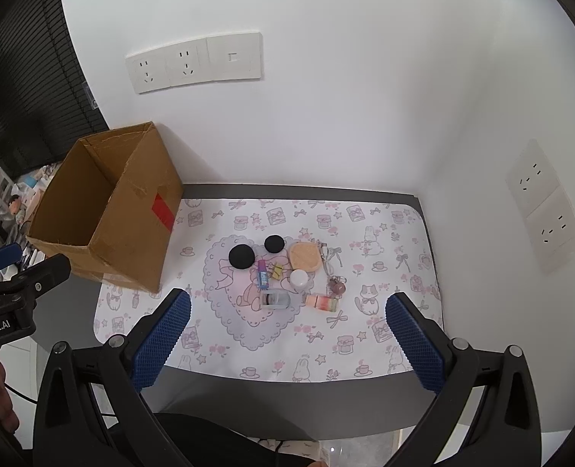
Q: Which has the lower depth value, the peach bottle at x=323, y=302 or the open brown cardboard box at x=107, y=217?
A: open brown cardboard box
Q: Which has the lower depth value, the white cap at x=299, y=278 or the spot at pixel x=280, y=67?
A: spot at pixel x=280, y=67
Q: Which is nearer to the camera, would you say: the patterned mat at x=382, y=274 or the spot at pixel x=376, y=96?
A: spot at pixel x=376, y=96
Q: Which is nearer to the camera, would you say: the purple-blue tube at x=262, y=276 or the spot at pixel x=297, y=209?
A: purple-blue tube at x=262, y=276
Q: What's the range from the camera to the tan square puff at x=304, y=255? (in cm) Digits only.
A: 47.0
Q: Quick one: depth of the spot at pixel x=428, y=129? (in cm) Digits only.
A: 39.0
